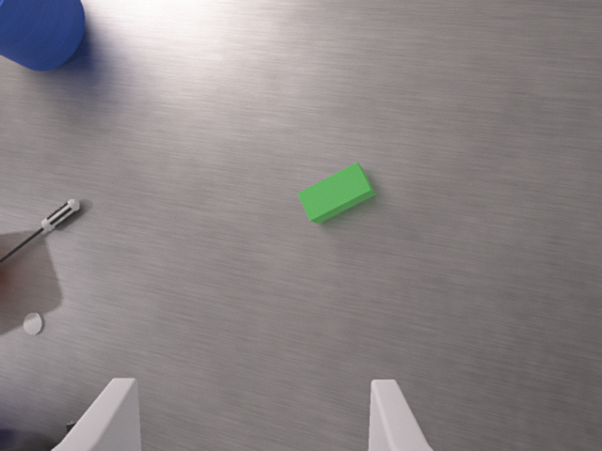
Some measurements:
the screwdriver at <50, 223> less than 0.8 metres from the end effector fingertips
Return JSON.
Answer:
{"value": true}
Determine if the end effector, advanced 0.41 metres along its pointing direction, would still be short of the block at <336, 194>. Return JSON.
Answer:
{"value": false}
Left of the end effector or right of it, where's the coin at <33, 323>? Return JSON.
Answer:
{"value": "left"}
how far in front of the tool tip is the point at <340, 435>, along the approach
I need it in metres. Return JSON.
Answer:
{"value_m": 0.245}
